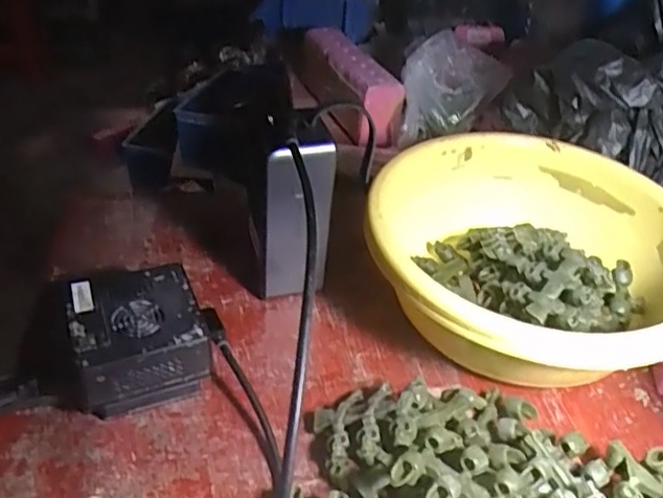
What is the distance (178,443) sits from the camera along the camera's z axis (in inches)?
14.72

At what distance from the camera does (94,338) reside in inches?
14.30

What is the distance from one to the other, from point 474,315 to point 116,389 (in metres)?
0.209

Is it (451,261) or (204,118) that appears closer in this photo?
(451,261)

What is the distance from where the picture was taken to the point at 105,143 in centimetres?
183.0

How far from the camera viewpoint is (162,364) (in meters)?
0.372

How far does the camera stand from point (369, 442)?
1.154 feet

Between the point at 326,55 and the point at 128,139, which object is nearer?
the point at 326,55

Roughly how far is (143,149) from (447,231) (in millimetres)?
1397

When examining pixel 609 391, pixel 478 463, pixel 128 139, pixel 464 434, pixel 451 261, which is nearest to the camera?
pixel 478 463

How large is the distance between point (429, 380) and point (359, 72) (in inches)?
15.72

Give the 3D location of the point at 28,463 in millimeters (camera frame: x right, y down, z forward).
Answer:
(-168, 119, 355)

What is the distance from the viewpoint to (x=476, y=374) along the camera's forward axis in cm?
42.4

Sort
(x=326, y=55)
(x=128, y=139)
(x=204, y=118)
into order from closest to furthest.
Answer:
1. (x=326, y=55)
2. (x=204, y=118)
3. (x=128, y=139)

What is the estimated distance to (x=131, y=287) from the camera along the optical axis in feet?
1.326

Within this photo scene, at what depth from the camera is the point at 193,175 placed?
1142mm

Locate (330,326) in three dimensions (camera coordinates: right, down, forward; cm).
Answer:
(0.0, 5.5, 45.5)

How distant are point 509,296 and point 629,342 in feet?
0.278

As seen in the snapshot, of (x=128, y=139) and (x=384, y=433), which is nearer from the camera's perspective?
(x=384, y=433)

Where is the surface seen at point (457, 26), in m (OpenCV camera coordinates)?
(0.168, -0.296, 0.853)

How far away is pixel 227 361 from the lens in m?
0.406

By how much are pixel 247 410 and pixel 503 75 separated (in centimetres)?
44.3

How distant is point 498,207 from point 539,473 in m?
0.260
